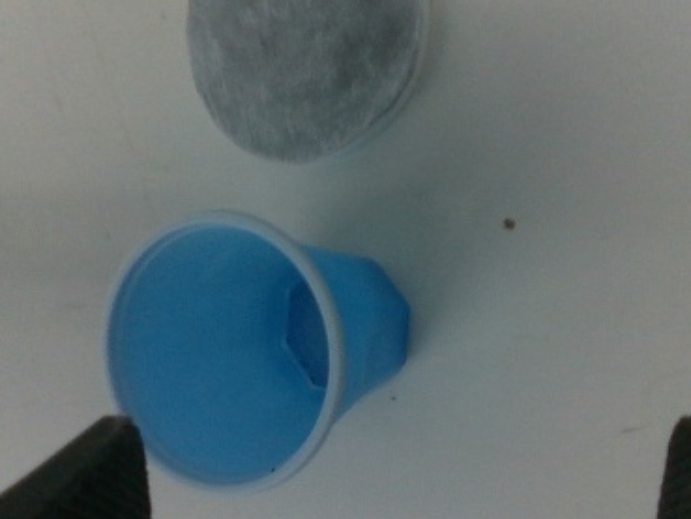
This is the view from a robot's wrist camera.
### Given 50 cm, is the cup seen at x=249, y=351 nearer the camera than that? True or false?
True

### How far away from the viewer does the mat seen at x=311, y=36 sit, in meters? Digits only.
0.27

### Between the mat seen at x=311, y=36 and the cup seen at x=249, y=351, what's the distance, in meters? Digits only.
0.10

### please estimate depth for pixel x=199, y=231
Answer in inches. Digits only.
9

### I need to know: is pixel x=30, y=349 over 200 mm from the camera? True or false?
True

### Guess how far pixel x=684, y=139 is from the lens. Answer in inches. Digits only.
9

